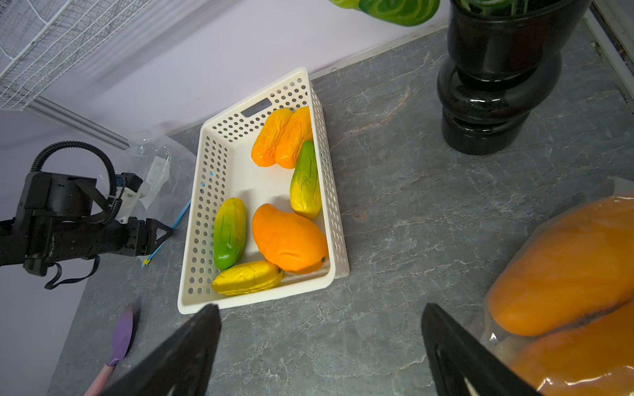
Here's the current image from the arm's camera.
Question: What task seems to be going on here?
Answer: Sorting fruit-like items into a basket

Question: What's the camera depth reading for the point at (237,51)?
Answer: 46.7 cm

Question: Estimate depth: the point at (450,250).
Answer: 27.3 cm

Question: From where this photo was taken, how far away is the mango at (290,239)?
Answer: 30.0 cm

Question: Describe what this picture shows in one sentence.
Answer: A white plastic basket holding orange, green and yellow fruit-like items sits on a grey surface, with a robot arm on the left, a glossy black pot at the top and large orange items in clear plastic on the right.

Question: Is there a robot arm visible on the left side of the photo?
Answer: Yes, a black robot arm is visible on the left.

